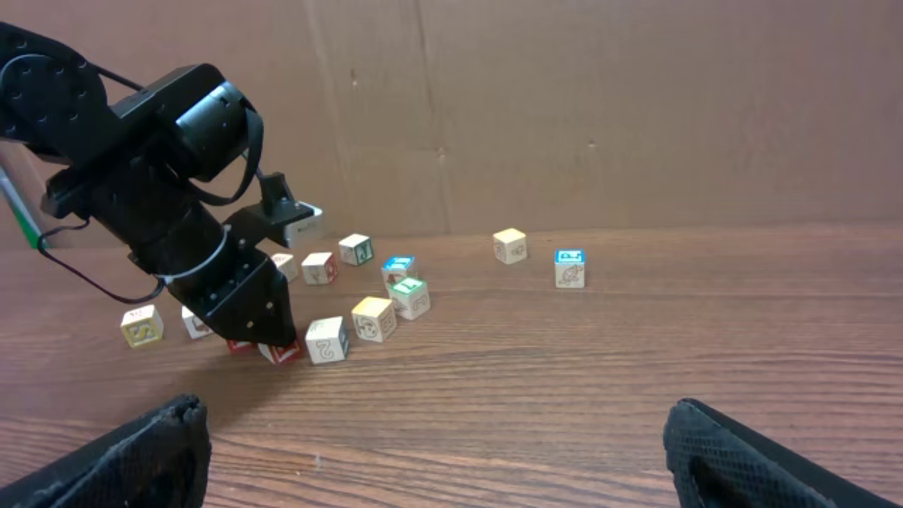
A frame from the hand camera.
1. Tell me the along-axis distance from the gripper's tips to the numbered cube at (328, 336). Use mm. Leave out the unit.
269
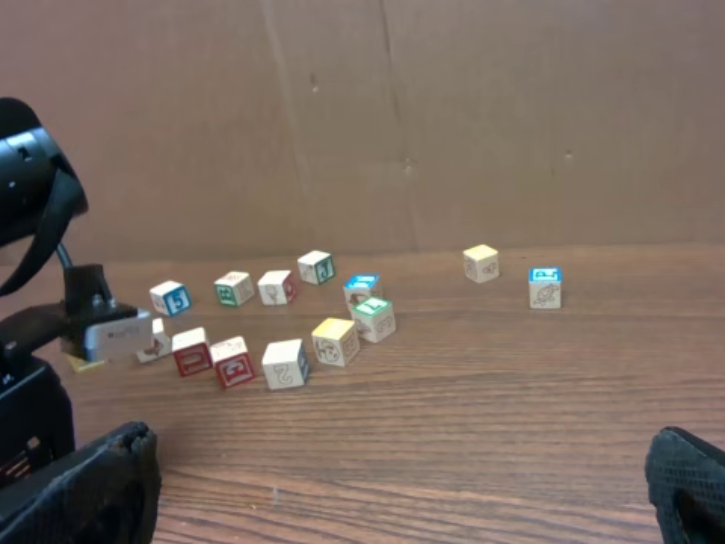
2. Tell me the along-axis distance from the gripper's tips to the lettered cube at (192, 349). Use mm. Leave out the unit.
309
